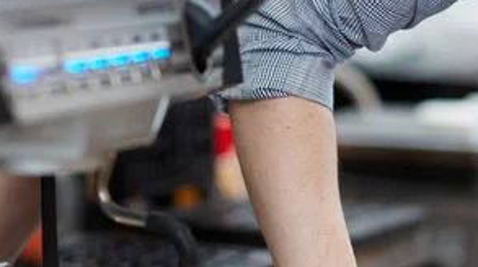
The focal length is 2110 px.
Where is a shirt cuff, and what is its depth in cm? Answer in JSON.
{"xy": [283, 77], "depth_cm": 198.3}
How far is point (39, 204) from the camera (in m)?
1.885
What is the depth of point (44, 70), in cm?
149.1
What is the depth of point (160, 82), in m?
1.586
